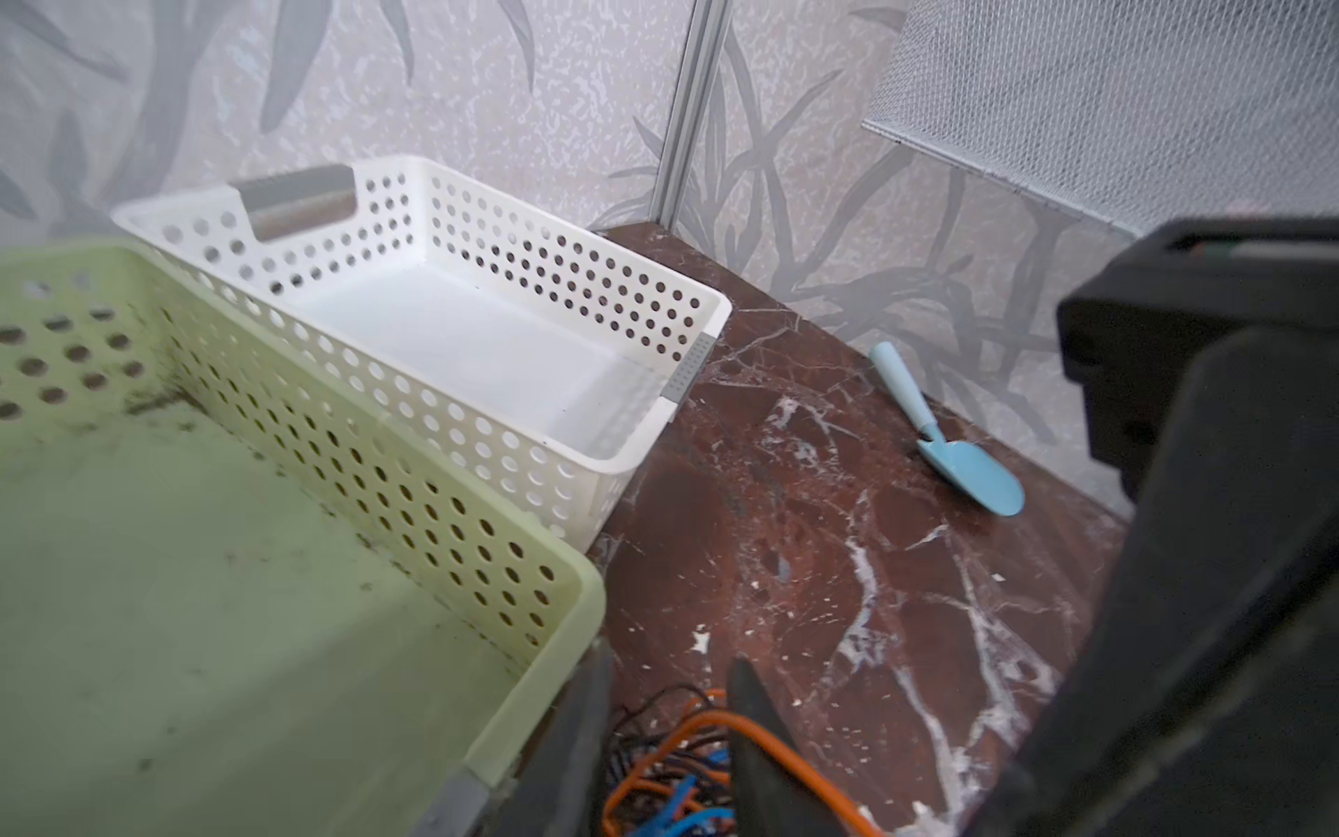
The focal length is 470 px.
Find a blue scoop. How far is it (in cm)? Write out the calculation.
Pixel: (959, 460)
Endpoints: (873, 363), (1013, 514)
Span in the image = √((1013 - 873)² + (514 - 363)²) = 206 px
Real span ≈ 18.3 cm
Distance = focal length × real span / span in the image = 470 × 18.3 / 206 = 41.8 cm
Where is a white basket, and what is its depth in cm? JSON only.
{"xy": [527, 341], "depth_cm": 38.8}
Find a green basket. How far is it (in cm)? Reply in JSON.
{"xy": [244, 684], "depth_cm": 18.3}
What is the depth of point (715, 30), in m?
0.585
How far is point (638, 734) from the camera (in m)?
0.211
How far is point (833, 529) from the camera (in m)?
0.335
